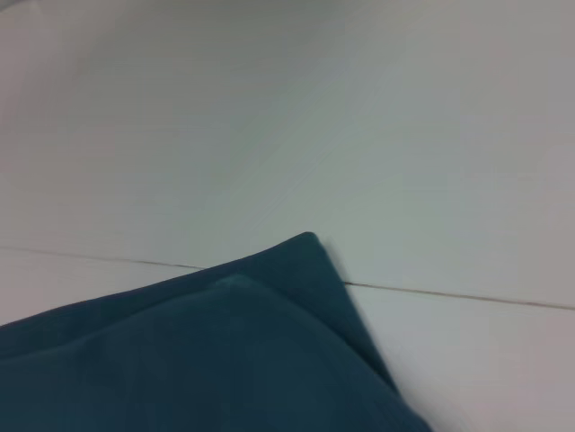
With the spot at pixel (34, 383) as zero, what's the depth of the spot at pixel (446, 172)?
~5.4 inches
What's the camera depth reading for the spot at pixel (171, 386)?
~10.9 inches
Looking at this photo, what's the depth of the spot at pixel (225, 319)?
~12.1 inches
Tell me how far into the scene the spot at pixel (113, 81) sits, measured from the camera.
~25.9 inches
